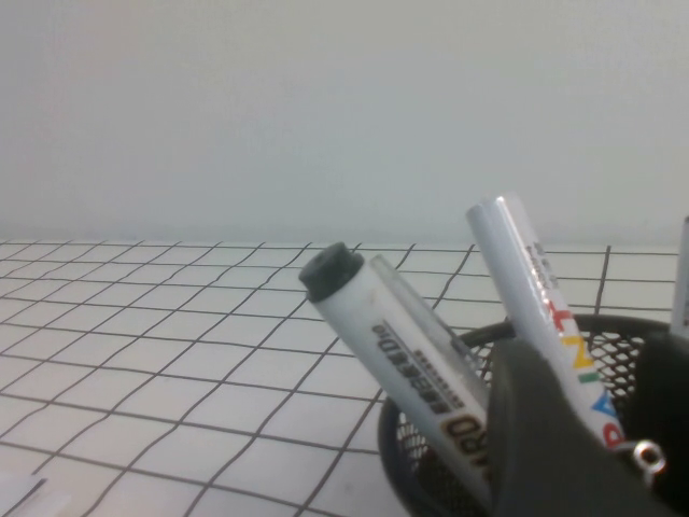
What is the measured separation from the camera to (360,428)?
0.324 m

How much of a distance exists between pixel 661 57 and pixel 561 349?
1.093 ft

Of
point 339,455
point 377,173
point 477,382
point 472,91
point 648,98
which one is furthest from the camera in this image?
point 377,173

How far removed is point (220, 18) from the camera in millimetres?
544

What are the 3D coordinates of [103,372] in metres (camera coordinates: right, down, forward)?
(-0.153, 0.070, 0.432)

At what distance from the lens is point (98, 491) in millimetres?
317

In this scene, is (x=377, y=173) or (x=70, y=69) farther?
(x=70, y=69)

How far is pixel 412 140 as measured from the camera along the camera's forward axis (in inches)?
20.39

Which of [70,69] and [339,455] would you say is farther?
[70,69]

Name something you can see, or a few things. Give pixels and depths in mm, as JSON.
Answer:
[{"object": "black cap", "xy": [332, 273], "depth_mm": 140}, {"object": "holder", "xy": [425, 457], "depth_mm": 159}]

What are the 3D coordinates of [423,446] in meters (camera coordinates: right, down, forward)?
(0.021, 0.044, 0.158)

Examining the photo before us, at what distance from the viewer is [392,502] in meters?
0.274

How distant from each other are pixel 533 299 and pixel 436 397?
43 millimetres

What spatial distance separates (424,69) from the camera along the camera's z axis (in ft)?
1.608

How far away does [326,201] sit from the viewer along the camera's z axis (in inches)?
22.68

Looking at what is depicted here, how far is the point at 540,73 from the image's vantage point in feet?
1.496

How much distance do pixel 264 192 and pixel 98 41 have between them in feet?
0.680

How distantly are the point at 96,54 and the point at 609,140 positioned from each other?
45.7cm
